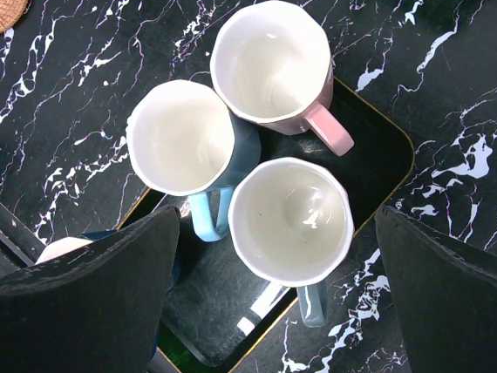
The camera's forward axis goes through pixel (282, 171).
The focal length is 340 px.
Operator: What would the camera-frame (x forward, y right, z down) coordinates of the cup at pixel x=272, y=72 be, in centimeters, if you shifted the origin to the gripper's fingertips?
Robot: [16.7, -0.7, -11.1]
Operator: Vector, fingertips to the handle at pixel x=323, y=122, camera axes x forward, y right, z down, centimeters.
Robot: [8.3, 2.9, -5.3]
